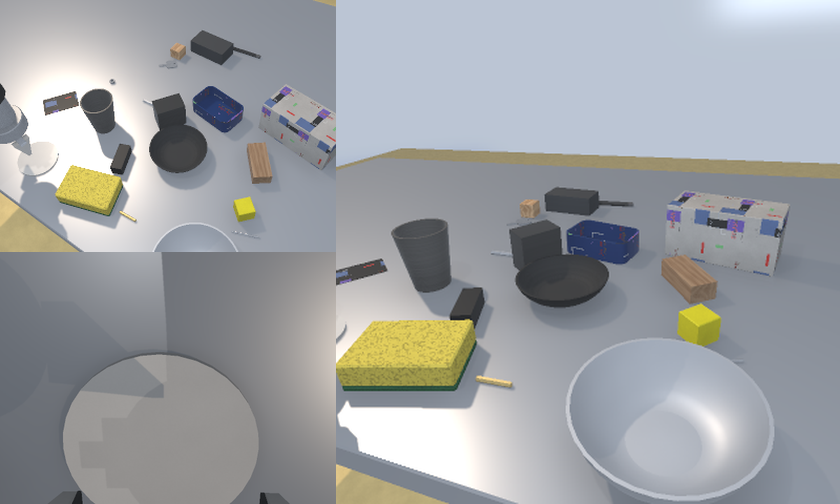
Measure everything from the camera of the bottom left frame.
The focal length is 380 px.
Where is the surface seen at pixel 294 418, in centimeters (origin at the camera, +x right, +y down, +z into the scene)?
(5.9, 1.9, 17.4)

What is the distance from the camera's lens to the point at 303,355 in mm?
163

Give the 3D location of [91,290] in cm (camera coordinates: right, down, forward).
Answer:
(-3.2, -3.6, 15.8)

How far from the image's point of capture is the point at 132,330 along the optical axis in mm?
163

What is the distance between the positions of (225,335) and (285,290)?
3.1cm

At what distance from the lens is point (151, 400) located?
16.9 centimetres

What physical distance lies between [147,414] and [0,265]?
0.086 meters

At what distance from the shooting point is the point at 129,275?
0.155 m

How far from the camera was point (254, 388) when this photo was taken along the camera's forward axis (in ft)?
0.556

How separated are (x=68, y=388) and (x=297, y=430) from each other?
108 mm

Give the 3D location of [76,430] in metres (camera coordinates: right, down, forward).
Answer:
(-0.042, 0.024, 0.175)

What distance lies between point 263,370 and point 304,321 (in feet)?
0.089

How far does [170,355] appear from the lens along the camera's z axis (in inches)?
6.37

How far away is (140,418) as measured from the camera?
172 millimetres

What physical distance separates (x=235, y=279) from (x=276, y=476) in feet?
0.319

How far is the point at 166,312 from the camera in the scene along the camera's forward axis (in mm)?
160

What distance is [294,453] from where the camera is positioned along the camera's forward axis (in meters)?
0.180
